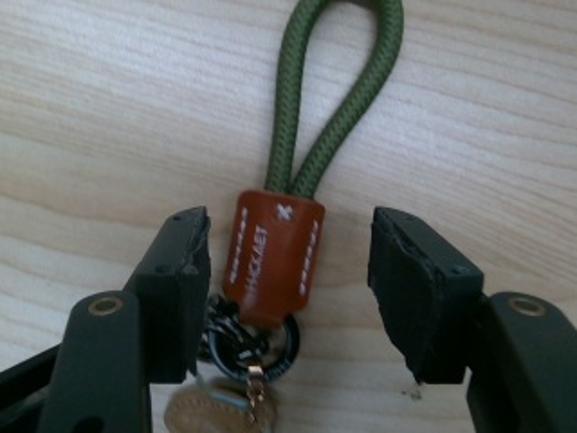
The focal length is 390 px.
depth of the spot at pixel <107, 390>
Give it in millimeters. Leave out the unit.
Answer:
49
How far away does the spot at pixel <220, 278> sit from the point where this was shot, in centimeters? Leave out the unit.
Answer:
12.0
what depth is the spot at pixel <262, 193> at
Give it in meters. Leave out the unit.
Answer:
0.106
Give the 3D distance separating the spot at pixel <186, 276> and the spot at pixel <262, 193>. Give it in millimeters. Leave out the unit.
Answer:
40
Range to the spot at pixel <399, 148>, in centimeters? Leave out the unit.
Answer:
12.0
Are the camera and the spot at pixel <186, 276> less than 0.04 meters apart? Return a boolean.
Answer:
False
